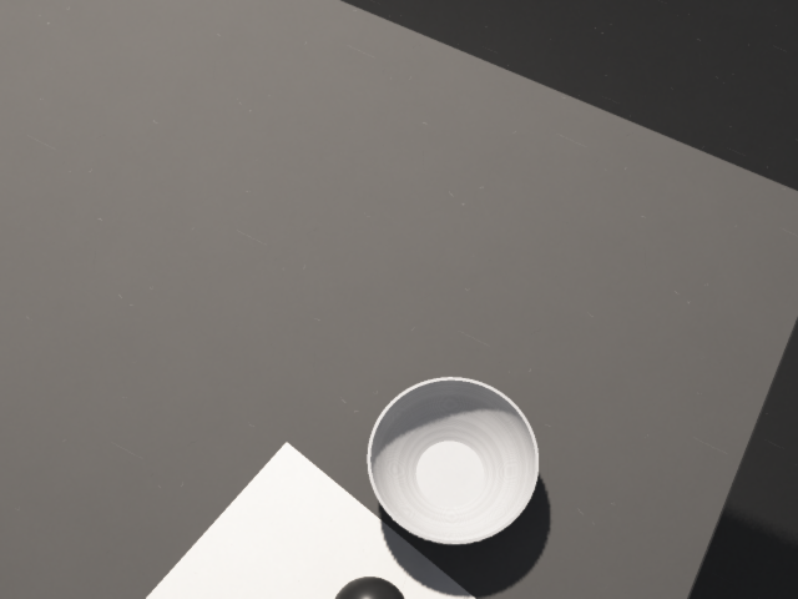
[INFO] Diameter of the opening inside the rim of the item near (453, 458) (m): 0.144
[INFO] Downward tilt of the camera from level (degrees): 67
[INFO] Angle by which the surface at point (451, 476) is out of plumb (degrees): 90
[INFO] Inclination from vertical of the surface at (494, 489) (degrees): 53
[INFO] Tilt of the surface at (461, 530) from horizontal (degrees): 49
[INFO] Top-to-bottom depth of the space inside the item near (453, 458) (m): 0.051
